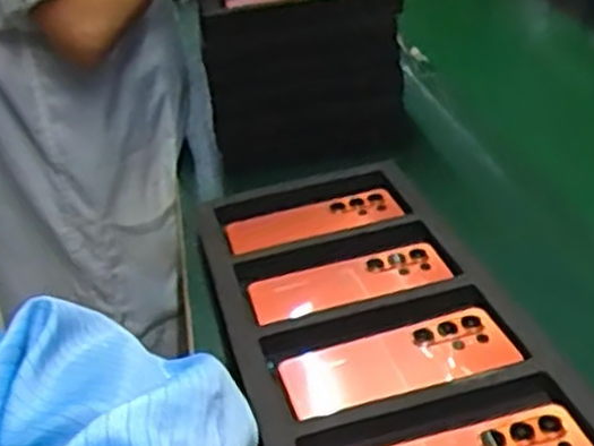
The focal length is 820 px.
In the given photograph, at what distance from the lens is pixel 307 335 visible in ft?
2.087

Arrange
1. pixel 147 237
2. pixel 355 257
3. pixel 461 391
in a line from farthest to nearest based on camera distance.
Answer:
pixel 147 237 > pixel 355 257 > pixel 461 391

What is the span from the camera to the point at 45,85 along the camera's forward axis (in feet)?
2.673

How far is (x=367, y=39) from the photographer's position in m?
0.895

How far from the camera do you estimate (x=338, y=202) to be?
82.3 cm

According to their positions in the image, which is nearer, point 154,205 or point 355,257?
point 355,257

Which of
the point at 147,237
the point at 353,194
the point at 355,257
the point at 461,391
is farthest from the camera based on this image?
the point at 147,237

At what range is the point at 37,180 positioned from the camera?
0.884 metres

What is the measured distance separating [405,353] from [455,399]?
6.5 centimetres

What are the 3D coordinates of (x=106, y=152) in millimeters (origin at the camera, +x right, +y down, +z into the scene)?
(-203, -75, 880)

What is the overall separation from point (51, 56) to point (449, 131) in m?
0.533

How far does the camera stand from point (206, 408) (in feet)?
0.818

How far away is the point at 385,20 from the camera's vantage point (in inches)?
35.41

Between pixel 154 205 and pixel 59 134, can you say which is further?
pixel 154 205

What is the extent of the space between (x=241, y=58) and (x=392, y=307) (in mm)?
360

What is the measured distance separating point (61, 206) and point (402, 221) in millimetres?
383

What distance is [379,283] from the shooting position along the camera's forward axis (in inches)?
27.89

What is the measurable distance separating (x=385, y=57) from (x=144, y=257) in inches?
14.08

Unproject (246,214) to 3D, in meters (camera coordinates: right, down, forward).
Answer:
(-0.051, -0.008, 0.818)

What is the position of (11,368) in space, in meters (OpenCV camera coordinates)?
(-0.091, 0.047, 0.265)

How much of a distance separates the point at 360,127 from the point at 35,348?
653 millimetres

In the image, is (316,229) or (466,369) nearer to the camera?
(466,369)

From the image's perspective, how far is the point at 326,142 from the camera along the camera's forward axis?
898mm
